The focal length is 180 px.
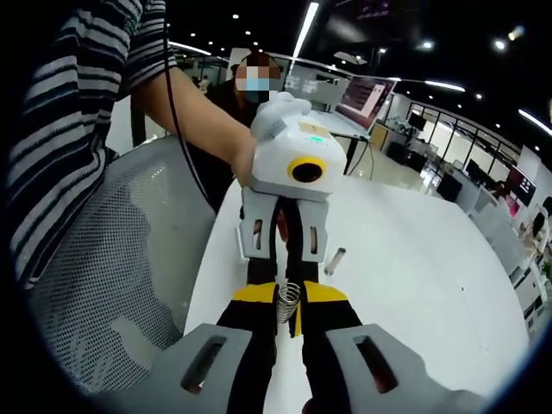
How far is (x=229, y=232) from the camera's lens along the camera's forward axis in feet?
1.036

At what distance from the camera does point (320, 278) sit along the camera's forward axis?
0.269 m

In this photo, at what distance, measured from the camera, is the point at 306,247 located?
157mm

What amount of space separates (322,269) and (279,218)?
141mm

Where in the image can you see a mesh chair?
(122, 260)

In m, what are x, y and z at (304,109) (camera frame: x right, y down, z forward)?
(0.017, -0.078, 0.136)

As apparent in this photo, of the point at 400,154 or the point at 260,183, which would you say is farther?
the point at 400,154

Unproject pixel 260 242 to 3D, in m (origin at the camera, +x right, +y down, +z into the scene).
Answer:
(-0.019, 0.032, 0.147)

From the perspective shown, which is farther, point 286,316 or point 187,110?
point 187,110

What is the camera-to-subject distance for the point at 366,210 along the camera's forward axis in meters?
0.457

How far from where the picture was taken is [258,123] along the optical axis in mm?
133

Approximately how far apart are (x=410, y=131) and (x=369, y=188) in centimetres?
484.1

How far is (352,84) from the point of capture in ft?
2.273

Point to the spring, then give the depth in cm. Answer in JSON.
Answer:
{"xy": [289, 300], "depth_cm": 11.3}

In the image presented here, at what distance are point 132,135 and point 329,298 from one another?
8.254 feet

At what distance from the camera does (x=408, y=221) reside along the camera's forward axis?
459 mm

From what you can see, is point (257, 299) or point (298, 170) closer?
point (257, 299)

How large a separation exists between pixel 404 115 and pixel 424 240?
6.117m

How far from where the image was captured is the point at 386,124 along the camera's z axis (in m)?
4.210
